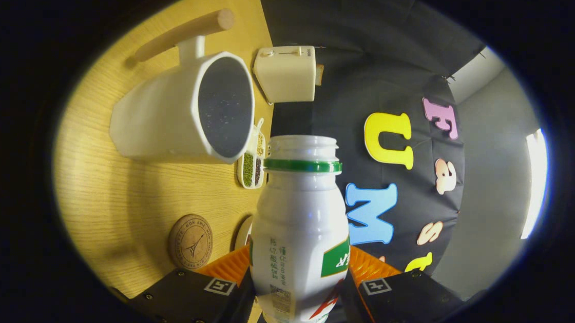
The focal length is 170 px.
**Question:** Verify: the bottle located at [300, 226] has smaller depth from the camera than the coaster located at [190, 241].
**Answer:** Yes.

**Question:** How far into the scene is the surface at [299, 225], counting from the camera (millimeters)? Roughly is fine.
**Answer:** 70

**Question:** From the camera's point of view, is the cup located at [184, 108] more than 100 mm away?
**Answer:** No.

